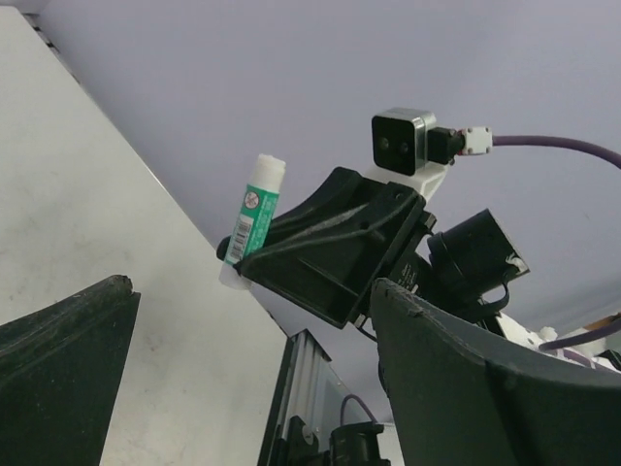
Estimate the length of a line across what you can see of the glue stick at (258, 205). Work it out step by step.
Physical size ≈ 7.7 cm
Edge pixels: (232, 287), (274, 157)
Size in the image = √((274 - 232)² + (287 - 157)²) = 137 px
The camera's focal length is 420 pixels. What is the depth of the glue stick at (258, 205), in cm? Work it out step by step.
Depth = focal length · physical size / size in the image = 420 · 7.7 / 137 = 23.6 cm
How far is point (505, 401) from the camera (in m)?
0.064
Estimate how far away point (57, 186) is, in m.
0.520
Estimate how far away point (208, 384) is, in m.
0.565
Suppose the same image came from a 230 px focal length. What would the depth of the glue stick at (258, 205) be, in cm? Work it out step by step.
Depth = focal length · physical size / size in the image = 230 · 7.7 / 137 = 12.9 cm
